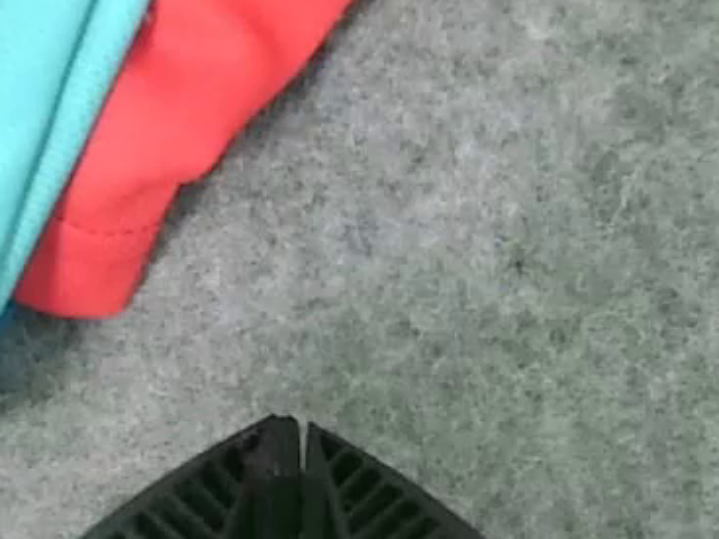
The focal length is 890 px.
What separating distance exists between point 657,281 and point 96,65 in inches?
3.52

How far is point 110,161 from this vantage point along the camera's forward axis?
0.408 ft

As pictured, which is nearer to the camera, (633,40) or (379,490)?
(379,490)

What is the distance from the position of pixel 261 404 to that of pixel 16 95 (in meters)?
0.058

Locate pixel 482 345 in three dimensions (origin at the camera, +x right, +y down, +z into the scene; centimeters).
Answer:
(1.9, 1.2, 13.9)

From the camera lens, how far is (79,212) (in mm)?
126

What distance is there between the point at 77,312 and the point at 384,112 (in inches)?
2.25

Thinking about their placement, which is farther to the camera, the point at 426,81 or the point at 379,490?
the point at 426,81

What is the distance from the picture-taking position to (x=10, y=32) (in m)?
0.119

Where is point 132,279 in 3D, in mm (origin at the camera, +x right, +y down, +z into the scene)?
(-35, 2, 135)

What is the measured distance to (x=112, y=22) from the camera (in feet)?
0.400

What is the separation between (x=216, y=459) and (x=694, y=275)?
79 mm

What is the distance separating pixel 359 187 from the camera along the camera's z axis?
0.141 m

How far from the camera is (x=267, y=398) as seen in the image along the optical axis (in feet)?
0.455

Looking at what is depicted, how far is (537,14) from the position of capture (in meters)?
0.144

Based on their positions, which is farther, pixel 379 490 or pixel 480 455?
pixel 480 455

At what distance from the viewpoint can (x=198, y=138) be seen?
12.7 cm

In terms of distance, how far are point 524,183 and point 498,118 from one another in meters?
0.011

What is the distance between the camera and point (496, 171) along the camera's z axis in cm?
14.2

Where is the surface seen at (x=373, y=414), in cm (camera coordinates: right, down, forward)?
(0.2, 2.3, 13.8)

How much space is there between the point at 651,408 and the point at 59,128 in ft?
0.317
